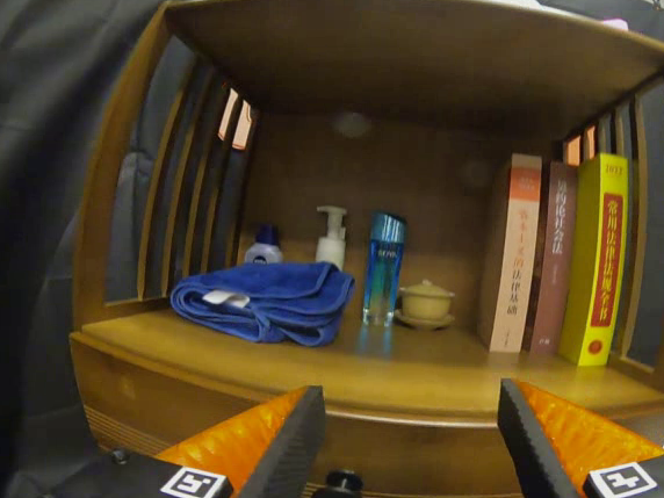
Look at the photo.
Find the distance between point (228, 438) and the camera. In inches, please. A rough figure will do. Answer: Its depth is about 4 inches.
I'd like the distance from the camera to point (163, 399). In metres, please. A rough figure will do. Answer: About 0.27 metres from the camera.
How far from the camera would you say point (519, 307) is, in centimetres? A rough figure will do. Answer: Estimated at 41 centimetres.
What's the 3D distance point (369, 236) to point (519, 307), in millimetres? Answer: They're about 252 millimetres apart.
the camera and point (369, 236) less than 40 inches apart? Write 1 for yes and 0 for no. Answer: 1
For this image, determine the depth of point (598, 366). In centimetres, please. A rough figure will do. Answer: Approximately 33 centimetres.
